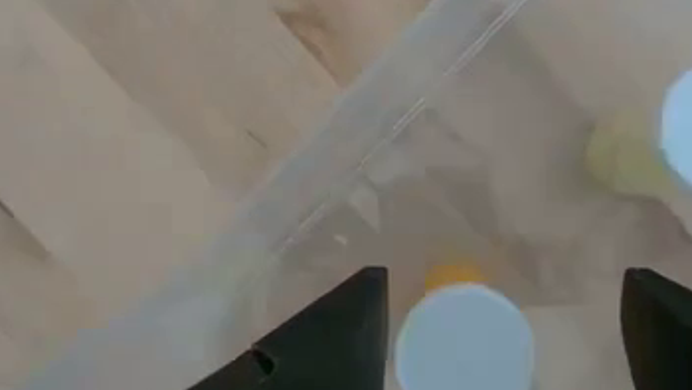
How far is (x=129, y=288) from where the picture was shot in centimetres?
19.3

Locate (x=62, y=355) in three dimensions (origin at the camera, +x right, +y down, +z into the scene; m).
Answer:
(-0.078, 0.045, 0.195)

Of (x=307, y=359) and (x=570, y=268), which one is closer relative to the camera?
(x=307, y=359)

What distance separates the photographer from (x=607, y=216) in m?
0.181

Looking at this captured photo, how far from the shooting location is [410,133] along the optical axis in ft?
0.611

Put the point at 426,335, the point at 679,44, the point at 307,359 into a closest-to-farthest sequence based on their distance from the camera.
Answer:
the point at 307,359 → the point at 426,335 → the point at 679,44

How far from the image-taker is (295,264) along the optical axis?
0.622ft

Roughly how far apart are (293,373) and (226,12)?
5.66 inches

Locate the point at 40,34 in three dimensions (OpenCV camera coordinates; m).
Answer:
(-0.085, -0.046, 0.196)

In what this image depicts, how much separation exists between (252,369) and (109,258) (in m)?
0.134

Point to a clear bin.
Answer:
(416,119)

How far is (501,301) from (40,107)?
0.474 ft

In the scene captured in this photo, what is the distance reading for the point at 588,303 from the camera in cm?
18.1

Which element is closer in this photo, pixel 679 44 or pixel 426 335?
pixel 426 335

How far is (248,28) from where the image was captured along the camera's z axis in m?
0.190

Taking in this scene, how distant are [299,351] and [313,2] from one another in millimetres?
135

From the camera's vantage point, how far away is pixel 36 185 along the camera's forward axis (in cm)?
19.6

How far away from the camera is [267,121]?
0.190 metres
